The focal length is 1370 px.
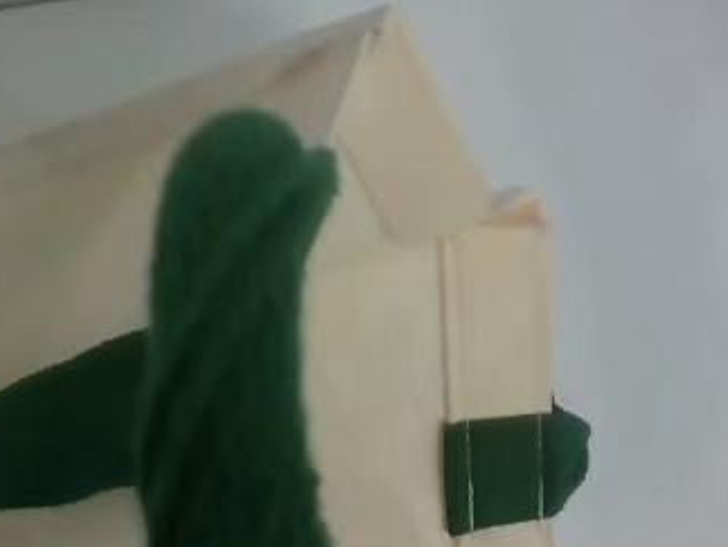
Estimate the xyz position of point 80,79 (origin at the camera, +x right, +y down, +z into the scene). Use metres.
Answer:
(-0.111, -0.076, 0.533)

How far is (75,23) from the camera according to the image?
21.26 inches

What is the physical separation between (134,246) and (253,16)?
0.14m

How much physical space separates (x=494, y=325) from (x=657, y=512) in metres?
0.09

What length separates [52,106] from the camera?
0.53 m

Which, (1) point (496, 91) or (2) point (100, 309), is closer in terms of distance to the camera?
(2) point (100, 309)

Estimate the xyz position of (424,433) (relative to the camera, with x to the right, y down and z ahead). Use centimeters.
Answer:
(2.2, 5.7, 48.8)

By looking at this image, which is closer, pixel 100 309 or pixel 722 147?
pixel 100 309

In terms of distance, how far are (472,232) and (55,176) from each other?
0.16m

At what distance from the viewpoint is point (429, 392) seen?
1.615 ft

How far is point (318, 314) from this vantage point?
1.565ft

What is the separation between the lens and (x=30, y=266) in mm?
460

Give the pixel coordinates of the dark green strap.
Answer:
[235, 426]

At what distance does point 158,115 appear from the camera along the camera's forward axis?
1.567ft

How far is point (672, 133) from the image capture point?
574 mm

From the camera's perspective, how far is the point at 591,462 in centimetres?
52.4

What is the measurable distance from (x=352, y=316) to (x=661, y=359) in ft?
0.44
